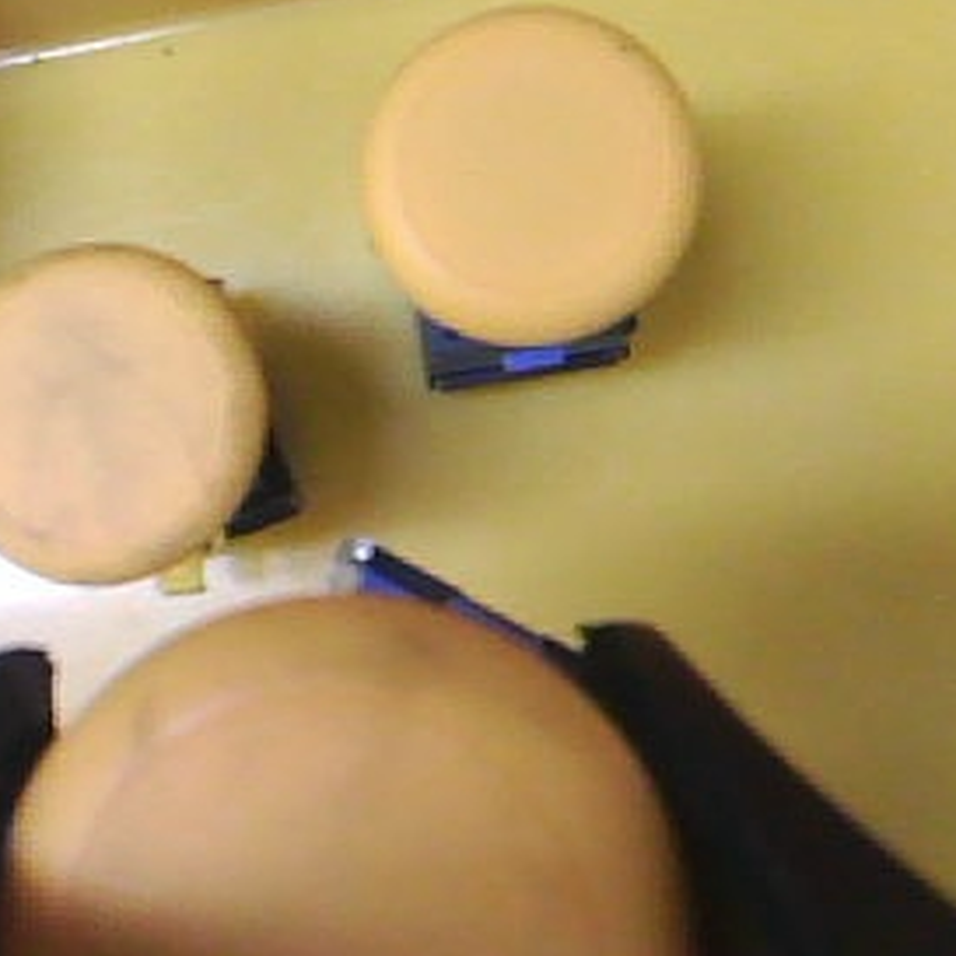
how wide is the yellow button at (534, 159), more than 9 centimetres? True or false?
false

